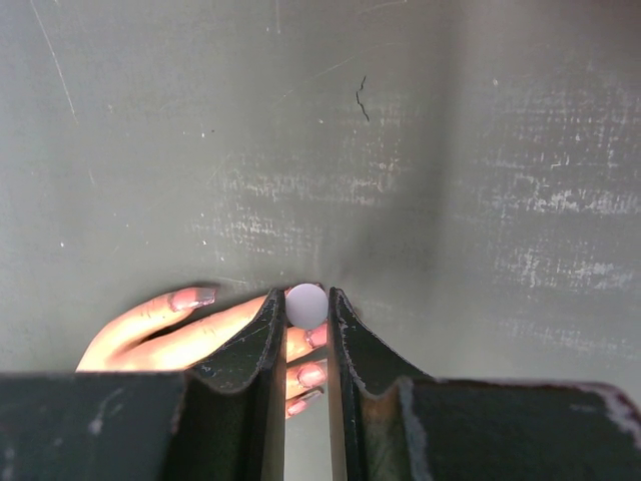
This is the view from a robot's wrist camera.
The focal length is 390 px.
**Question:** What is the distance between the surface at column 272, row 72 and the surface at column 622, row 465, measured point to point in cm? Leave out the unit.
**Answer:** 16.2

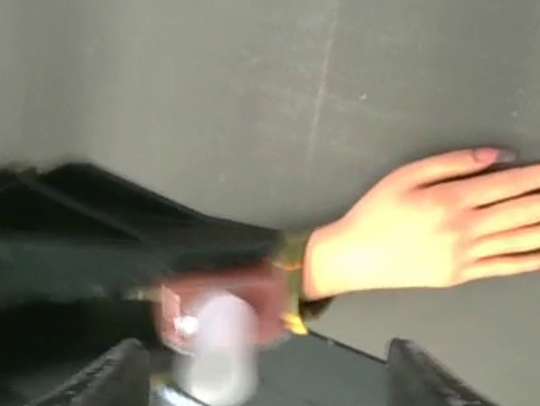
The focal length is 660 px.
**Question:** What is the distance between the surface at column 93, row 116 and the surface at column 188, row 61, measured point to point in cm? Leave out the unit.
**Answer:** 12.5

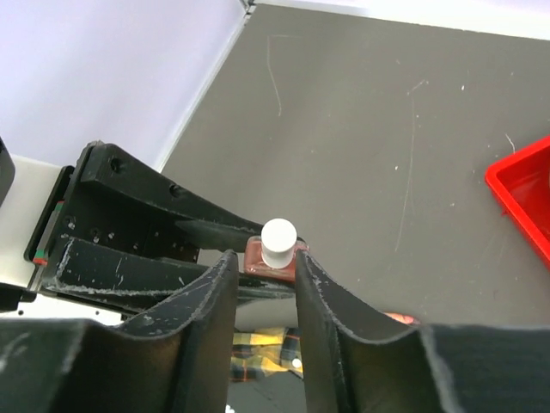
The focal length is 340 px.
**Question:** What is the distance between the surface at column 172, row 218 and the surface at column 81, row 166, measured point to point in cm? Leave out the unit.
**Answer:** 5.0

